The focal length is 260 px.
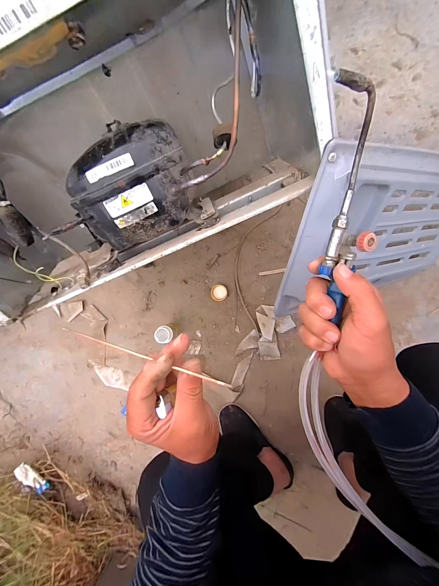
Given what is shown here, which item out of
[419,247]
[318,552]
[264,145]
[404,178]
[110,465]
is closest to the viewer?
[404,178]

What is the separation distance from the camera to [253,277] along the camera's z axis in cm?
78.6

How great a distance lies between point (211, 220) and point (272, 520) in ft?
2.94

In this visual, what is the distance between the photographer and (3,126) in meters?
0.38

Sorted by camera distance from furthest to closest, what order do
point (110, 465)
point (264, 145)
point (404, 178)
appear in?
point (110, 465) → point (264, 145) → point (404, 178)

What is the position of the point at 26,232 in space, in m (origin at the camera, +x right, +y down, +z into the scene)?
(-0.298, -0.093, 0.402)

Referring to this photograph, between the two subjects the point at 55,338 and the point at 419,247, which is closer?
the point at 419,247

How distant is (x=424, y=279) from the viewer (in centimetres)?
72.5

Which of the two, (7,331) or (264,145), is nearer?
(264,145)

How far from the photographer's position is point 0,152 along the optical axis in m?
0.40

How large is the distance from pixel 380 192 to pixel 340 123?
497 mm

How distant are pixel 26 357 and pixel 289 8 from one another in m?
1.06

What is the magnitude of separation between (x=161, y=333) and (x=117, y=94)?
52.5 cm

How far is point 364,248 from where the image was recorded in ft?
0.79

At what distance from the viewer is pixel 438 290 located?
2.372 feet

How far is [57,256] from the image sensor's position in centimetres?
54.1

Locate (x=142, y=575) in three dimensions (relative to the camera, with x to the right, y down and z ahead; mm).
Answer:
(-87, 319, 294)

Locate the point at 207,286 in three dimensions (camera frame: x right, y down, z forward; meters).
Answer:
(-0.036, -0.019, 0.806)

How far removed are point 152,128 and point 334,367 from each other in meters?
0.35

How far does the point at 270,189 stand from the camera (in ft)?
1.40

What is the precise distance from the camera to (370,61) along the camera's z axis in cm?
75.6

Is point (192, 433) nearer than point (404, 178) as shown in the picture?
Yes

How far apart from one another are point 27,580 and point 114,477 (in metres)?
0.33
